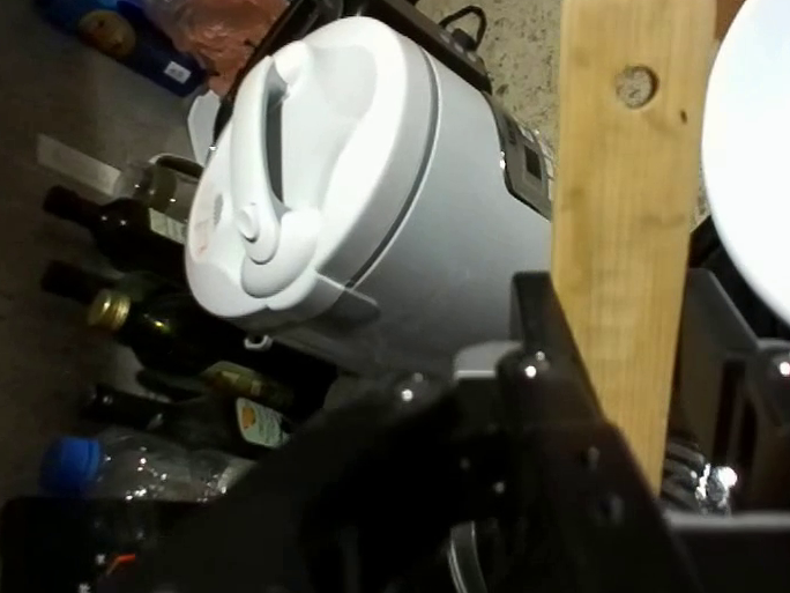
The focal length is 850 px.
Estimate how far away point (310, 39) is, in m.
0.685
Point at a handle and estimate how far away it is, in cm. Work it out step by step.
Pixel: (636, 14)
Edges: (554, 221), (689, 233)
Apparent size = √((689 − 554)² + (233 − 221)²) = 136 px
True size ≈ 2.4 cm
Depth = focal length × true size / apparent size = 850 × 2.4 / 136 = 15.0 cm
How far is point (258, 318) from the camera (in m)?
0.587
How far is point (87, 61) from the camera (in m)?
1.291
